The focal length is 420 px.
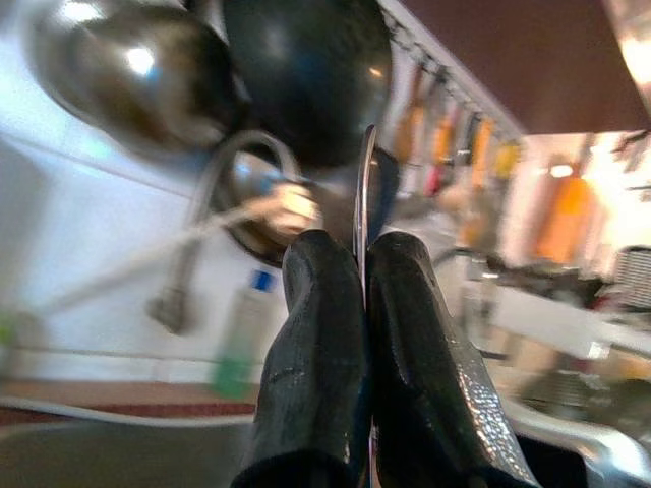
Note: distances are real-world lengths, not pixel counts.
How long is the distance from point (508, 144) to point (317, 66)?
850mm

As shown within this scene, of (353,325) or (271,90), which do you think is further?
(271,90)

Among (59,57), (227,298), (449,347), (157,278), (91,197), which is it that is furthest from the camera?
(227,298)

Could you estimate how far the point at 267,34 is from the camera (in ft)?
1.550

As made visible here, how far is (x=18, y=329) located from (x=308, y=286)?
0.549m

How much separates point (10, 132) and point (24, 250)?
5.15 inches

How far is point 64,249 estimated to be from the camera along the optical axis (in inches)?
19.34

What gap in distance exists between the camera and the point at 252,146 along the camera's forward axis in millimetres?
553

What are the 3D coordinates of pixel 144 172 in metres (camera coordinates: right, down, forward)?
(-0.239, -0.092, 0.532)

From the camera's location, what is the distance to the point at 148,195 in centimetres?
54.0

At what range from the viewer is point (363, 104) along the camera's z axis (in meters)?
0.549

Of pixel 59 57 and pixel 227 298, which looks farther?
pixel 227 298

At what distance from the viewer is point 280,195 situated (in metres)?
0.462

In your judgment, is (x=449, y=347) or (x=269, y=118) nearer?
(x=449, y=347)

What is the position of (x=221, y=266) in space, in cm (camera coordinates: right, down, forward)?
(-16.2, 3.7, 62.2)

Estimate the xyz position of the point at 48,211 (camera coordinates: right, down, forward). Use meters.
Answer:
(-0.326, -0.036, 0.474)

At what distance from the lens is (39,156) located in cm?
45.9

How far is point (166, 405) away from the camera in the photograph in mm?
532

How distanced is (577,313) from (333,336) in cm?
89.3

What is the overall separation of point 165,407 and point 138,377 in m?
0.075

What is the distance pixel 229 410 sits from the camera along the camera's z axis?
1.926 ft

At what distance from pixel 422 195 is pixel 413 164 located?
3.01 inches

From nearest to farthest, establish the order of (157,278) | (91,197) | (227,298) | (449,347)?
(449,347) < (91,197) < (157,278) < (227,298)
